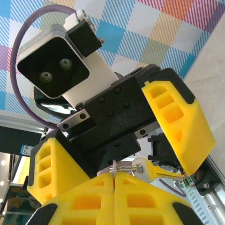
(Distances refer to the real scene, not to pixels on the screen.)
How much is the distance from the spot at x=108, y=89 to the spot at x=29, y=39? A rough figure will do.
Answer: Around 530 millimeters.
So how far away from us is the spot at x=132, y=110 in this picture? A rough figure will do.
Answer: 165 millimeters.
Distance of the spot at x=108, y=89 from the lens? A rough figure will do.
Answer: Maybe 161 millimeters.
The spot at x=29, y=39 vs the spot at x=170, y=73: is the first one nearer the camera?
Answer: Nope.
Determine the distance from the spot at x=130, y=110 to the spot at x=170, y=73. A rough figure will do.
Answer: Looks like 50 millimeters.
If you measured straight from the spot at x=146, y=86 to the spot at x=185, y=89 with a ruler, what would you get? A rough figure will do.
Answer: Around 27 millimeters.
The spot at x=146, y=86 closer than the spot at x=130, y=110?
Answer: Yep.
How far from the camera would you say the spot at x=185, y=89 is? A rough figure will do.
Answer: Roughly 115 millimeters.
